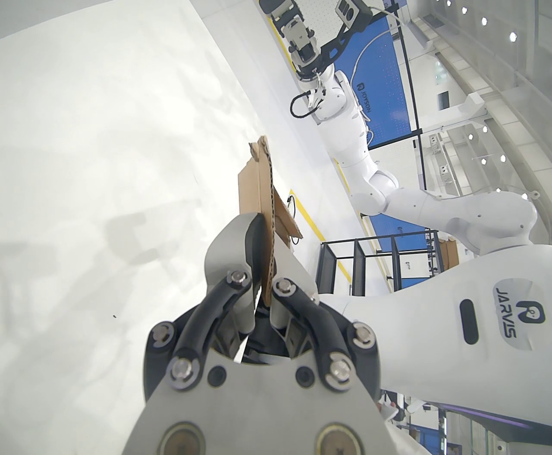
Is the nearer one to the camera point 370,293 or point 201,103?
point 201,103

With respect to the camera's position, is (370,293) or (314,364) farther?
(370,293)

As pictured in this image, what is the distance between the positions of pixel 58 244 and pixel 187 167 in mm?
234

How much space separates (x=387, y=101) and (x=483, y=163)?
3069mm

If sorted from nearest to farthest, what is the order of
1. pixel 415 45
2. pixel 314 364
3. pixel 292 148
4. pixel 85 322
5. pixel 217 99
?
pixel 314 364, pixel 85 322, pixel 217 99, pixel 292 148, pixel 415 45

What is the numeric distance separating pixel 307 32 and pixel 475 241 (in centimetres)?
52.8

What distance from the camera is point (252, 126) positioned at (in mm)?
589

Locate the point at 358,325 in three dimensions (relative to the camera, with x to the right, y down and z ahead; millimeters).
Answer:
(35, 35, 76)

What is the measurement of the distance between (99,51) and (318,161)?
272.7 cm

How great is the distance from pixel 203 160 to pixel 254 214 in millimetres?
353

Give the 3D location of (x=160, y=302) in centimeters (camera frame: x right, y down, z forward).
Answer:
(-16.2, 11.1, 31.7)

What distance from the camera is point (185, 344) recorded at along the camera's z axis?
0.065 metres

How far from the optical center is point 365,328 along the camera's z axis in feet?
0.240

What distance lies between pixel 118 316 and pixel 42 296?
8.8cm

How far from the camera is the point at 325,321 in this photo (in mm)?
76

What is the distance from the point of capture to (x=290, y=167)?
2100mm

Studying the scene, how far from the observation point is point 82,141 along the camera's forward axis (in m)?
0.257

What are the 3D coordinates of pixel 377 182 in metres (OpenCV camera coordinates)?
(0.313, -0.134, 0.563)

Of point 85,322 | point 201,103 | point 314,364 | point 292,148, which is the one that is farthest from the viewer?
point 292,148

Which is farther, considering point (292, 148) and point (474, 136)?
point (474, 136)

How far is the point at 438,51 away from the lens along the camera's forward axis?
12.653ft

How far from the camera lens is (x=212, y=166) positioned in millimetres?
447

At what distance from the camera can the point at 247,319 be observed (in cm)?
9.7
